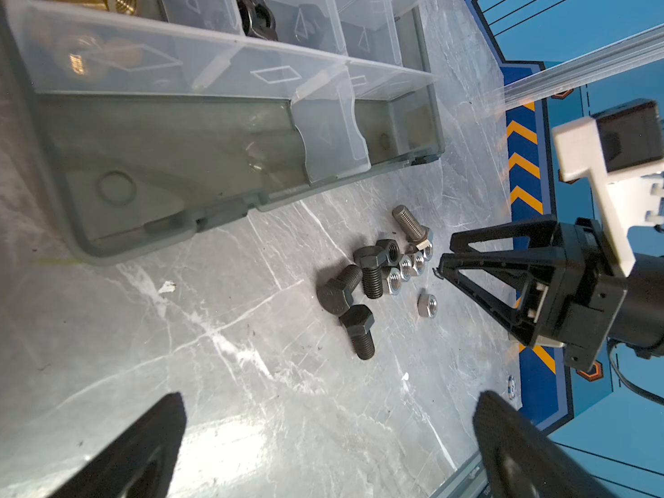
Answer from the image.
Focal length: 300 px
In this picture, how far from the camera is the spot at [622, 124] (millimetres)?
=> Estimated at 167 millimetres.
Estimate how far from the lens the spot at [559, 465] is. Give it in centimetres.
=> Estimated at 6.7 centimetres.
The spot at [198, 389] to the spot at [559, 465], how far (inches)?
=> Estimated: 6.2 inches.
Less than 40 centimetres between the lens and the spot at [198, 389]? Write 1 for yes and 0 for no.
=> 1
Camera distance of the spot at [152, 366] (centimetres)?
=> The camera is 14.8 centimetres from the spot at [152, 366].
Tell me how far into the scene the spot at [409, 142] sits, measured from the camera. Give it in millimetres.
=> About 315 millimetres.
